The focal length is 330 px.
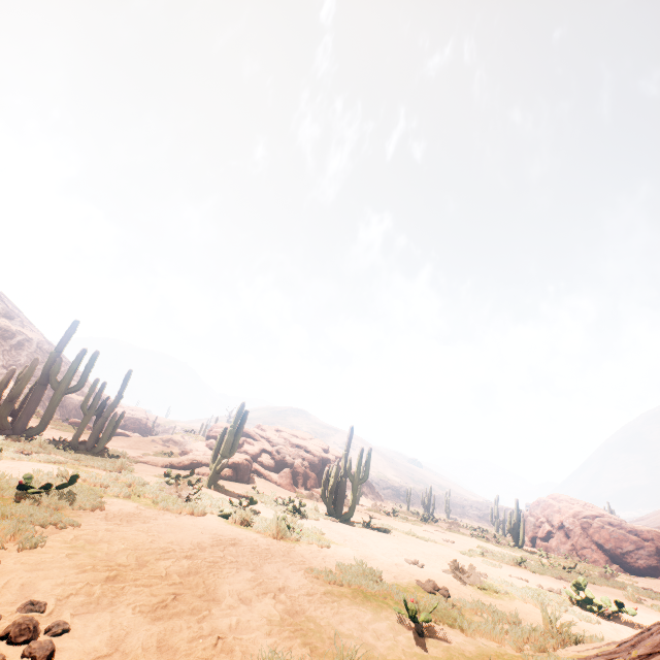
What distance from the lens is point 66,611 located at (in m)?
2.58

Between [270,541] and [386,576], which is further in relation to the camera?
[270,541]

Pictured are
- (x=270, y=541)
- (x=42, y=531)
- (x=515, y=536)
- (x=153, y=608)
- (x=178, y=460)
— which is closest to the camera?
(x=153, y=608)

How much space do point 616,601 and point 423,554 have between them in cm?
458

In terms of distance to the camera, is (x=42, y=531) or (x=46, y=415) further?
(x=46, y=415)

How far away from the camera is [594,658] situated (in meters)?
3.20

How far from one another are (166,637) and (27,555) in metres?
2.01

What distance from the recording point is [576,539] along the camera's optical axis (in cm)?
2594

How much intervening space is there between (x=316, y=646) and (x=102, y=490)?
6.82 meters

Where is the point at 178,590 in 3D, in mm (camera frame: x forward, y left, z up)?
(3441, 1576, -2715)

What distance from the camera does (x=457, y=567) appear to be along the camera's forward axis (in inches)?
288

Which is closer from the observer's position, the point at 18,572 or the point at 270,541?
the point at 18,572

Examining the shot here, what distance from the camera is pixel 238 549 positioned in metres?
5.58

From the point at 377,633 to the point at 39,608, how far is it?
10.3 feet

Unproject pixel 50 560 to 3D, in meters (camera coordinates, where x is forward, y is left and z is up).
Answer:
(3.38, 2.87, -2.36)

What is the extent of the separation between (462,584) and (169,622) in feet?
21.4

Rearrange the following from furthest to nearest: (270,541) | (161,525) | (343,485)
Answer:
(343,485) → (270,541) → (161,525)

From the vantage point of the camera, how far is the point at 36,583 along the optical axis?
291cm

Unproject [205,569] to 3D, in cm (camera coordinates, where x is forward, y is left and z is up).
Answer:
(420, 158, -305)

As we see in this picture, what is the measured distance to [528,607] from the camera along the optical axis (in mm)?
6445

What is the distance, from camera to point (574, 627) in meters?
5.84

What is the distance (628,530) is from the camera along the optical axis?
2453 centimetres

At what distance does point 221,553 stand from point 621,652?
4802mm
